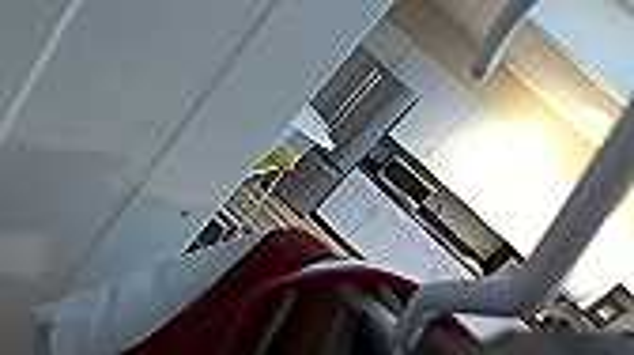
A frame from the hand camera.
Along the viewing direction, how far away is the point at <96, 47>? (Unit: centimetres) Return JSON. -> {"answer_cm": 39.5}
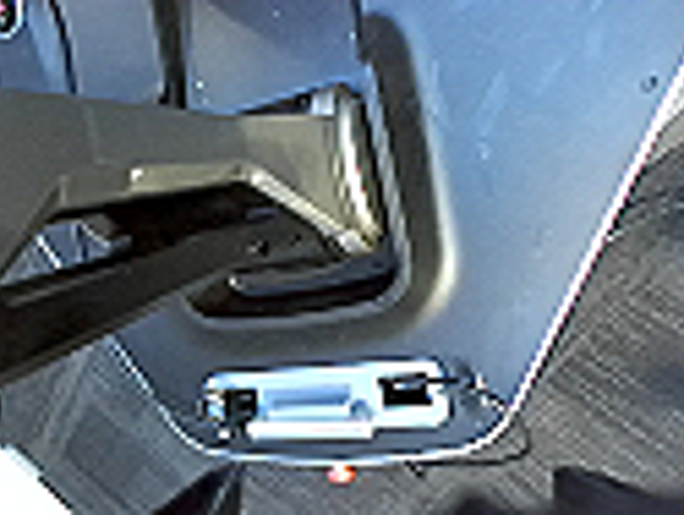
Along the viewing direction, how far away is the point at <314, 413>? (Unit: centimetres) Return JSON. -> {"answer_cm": 41.9}
